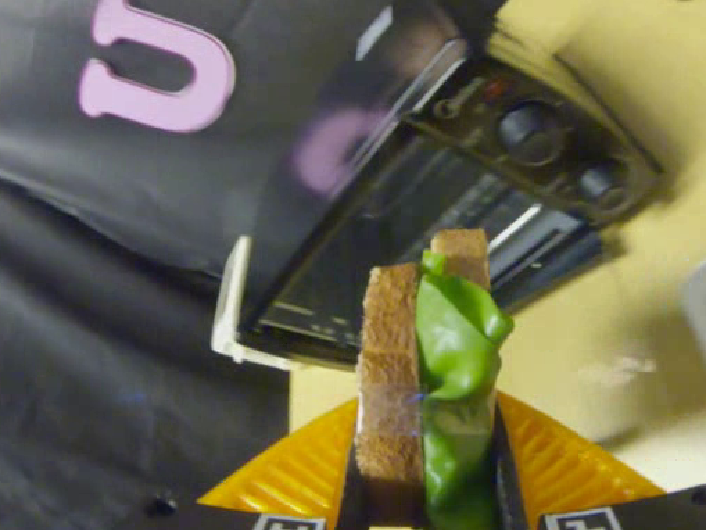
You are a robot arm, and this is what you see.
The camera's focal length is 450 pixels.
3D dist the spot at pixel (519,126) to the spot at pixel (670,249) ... 17 centimeters
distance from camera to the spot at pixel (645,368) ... 26 centimeters
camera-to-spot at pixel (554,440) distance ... 10 centimeters
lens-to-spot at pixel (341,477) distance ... 10 centimeters
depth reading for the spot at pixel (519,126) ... 21 centimeters
